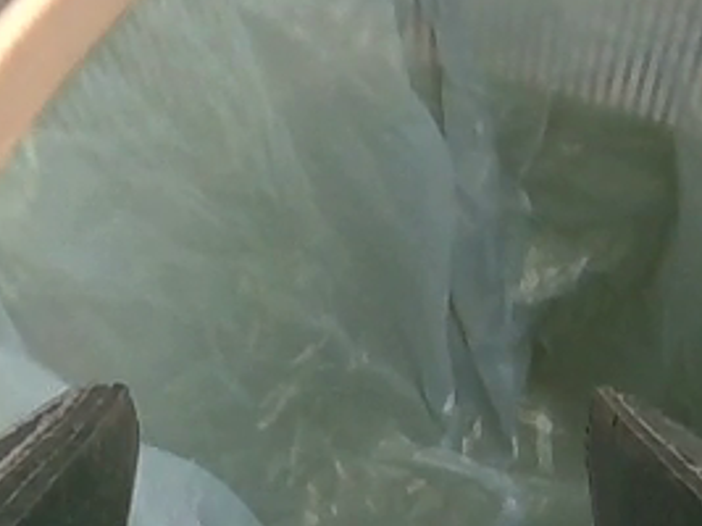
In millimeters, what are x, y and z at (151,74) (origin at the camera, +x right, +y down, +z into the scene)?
(-58, -55, 303)

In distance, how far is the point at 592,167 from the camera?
0.358m

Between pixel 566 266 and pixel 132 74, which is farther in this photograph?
pixel 566 266

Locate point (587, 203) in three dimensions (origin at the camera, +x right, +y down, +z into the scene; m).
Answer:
(0.085, -0.021, 0.370)

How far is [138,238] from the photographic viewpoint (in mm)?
316

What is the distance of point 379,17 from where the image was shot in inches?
13.11

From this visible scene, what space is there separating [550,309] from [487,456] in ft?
0.223

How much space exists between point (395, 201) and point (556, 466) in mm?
145

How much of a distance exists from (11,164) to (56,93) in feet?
0.077

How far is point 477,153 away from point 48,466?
0.895 feet

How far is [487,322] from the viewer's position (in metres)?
0.407

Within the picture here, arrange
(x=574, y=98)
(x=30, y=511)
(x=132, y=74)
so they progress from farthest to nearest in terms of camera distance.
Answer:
(x=574, y=98), (x=132, y=74), (x=30, y=511)

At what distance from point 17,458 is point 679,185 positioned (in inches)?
11.02

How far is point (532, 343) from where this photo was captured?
425 millimetres

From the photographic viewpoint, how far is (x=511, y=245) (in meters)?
0.393

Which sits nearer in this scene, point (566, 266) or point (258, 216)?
point (258, 216)

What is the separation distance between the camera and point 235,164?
33.6cm

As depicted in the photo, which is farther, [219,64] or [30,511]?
[219,64]

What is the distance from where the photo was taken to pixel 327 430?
1.294 feet

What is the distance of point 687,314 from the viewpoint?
359mm

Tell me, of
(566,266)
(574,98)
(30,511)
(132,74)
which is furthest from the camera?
(566,266)

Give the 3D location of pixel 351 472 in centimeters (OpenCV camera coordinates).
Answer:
(0.0, 8.1, 40.0)

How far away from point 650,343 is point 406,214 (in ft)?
0.340
